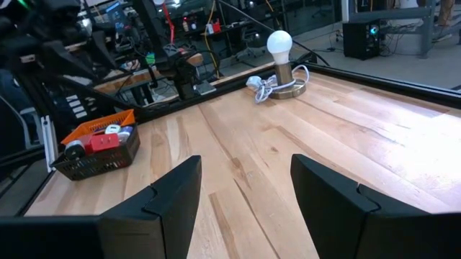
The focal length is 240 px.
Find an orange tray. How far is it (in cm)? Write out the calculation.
Pixel: (90, 125)
Opposite edges: (67, 136), (133, 115)
Size in pixels = √((133 − 67)² + (136 − 115)²) = 69 px
Actual size ≈ 16.8 cm
Depth = focal length × actual size ÷ size in pixels = 240 × 16.8 ÷ 69 = 58.4 cm
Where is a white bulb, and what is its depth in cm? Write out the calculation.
Pixel: (279, 40)
Opposite edges: (279, 30), (279, 64)
Size in pixels = 64 − 30 = 34 px
Actual size ≈ 8.2 cm
Depth = focal length × actual size ÷ size in pixels = 240 × 8.2 ÷ 34 = 57.9 cm
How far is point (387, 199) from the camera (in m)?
0.064
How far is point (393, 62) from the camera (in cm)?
279.5
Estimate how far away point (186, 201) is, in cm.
8.1
